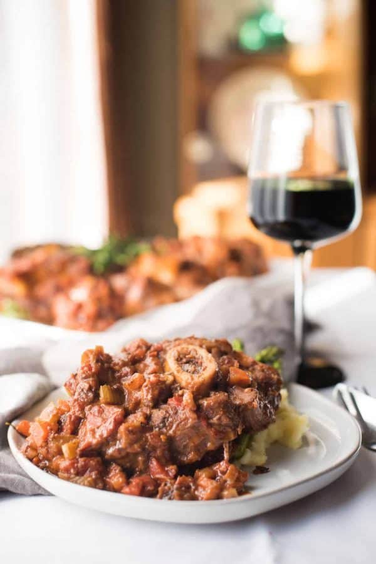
Tell me if the wine glass at pixel <306, 193> is wider than 6 inches. (yes/no) -> No.
Give me the longest visible dimension of the wine glass at pixel <306, 193>. I need it in inches. A rough figure will do. -> I'd guess 10 inches.
What depth does the camera see the braised meat at pixel <156, 419> at in inches? A rough figure will do. -> It's 26 inches away.
Need the braised meat at pixel <156, 419>'s length. I need it in inches. A rough figure will do. -> Roughly 7 inches at its longest.
